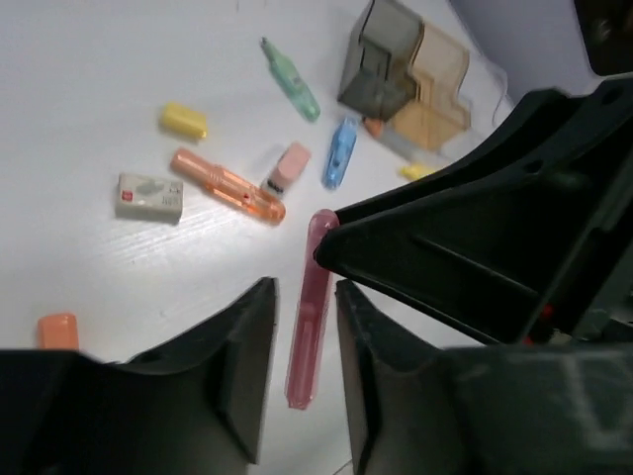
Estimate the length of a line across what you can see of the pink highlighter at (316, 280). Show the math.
Actual size ≈ 8.5 cm
Edges: (298, 409), (326, 210)
Size in the image = sqrt((326 - 298)^2 + (409 - 210)^2) = 201 px
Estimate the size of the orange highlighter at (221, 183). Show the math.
Actual size ≈ 11.6 cm
Edges: (174, 157), (283, 218)
Size in the image = sqrt((283 - 174)^2 + (218 - 157)^2) = 125 px
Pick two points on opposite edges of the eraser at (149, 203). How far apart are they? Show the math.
Actual size ≈ 3.6 cm
Edges: (148, 219), (152, 177)
Size in the image = sqrt((152 - 148)^2 + (219 - 177)^2) = 42 px
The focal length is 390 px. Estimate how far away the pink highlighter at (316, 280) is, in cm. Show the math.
Depth = focal length * actual size / size in the image = 390 * 8.5 / 201 = 16.5 cm
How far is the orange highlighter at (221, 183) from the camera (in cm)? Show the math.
Depth = focal length * actual size / size in the image = 390 * 11.6 / 125 = 36.2 cm
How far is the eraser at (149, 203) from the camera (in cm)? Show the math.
Depth = focal length * actual size / size in the image = 390 * 3.6 / 42 = 33.4 cm
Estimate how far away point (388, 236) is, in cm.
14.0
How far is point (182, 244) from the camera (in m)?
0.34
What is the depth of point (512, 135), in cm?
16.1
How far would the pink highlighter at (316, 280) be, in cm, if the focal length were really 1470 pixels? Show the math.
Depth = focal length * actual size / size in the image = 1470 * 8.5 / 201 = 62.2 cm
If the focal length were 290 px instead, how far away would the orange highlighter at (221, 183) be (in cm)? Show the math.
Depth = focal length * actual size / size in the image = 290 * 11.6 / 125 = 26.9 cm
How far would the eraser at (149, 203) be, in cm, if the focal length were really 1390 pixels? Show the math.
Depth = focal length * actual size / size in the image = 1390 * 3.6 / 42 = 119.1 cm
